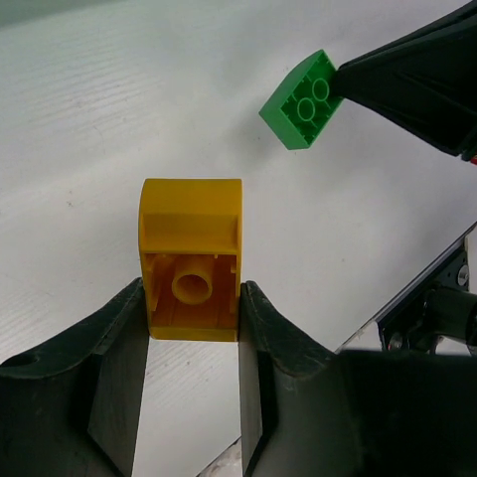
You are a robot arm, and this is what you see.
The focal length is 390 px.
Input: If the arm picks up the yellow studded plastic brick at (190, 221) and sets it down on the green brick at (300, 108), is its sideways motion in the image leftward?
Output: no
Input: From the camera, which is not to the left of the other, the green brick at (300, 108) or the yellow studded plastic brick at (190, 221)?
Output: the green brick
